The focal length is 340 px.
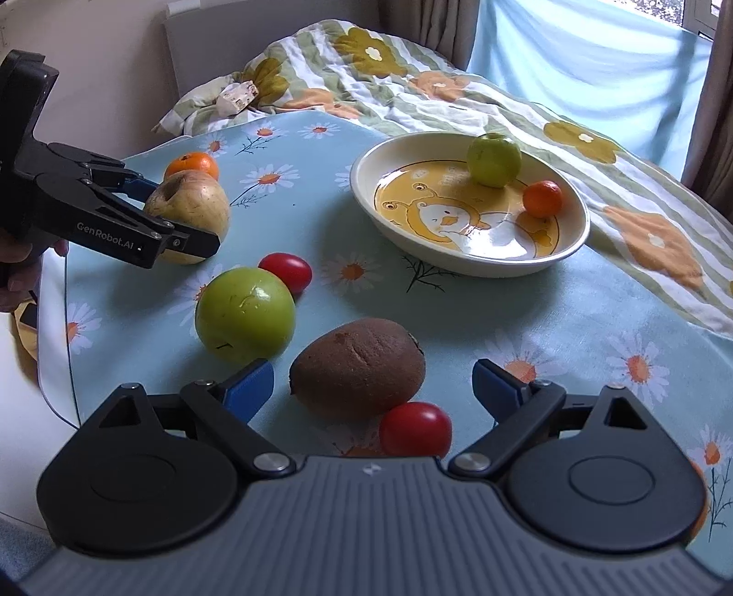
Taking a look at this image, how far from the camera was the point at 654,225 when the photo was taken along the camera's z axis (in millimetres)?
580

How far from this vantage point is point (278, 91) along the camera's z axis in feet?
3.170

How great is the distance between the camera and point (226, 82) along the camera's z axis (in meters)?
1.057

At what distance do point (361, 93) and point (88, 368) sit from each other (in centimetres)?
113.6

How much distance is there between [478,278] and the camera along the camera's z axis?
0.232 meters

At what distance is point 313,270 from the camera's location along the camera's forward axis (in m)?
0.239

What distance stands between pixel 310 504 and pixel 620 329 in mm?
245

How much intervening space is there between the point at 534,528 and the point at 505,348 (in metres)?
0.167

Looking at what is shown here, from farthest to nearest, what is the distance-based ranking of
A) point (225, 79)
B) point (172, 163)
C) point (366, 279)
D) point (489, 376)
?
point (225, 79) > point (172, 163) > point (366, 279) > point (489, 376)

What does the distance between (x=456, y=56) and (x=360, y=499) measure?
1842mm

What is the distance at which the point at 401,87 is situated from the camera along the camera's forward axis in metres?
1.098

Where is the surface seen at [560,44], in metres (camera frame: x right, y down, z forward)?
(0.832, -1.039, 1.048)

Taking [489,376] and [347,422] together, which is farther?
[347,422]

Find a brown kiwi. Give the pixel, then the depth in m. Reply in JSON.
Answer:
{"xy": [358, 368], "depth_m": 0.150}

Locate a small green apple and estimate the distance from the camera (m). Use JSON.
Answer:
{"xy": [494, 159], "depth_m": 0.277}

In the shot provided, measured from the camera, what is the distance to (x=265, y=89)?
994 millimetres

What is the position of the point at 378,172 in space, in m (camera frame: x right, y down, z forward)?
(0.007, -0.098, 0.297)

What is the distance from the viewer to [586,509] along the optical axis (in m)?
0.038

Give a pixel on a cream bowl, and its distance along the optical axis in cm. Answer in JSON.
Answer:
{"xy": [472, 263], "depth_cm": 20.4}

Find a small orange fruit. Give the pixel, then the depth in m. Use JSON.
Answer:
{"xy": [542, 197], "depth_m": 0.256}

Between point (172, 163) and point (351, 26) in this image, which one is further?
point (351, 26)
